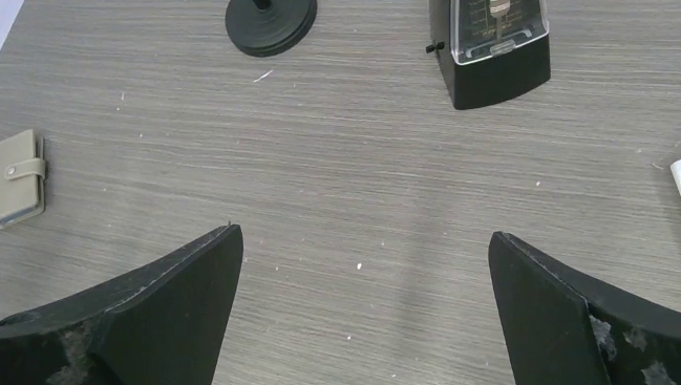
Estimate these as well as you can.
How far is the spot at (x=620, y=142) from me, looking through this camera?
The spot at (x=620, y=142) lies at roughly 37.1 centimetres from the camera.

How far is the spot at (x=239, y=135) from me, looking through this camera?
The spot at (x=239, y=135) lies at roughly 49.3 centimetres from the camera.

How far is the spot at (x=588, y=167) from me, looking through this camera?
The spot at (x=588, y=167) lies at roughly 37.3 centimetres from the camera.

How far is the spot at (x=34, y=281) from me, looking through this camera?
The spot at (x=34, y=281) lies at roughly 51.6 centimetres from the camera.

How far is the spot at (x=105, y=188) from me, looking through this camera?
The spot at (x=105, y=188) lies at roughly 52.7 centimetres from the camera.

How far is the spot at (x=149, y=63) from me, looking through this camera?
The spot at (x=149, y=63) lies at roughly 56.6 centimetres from the camera.

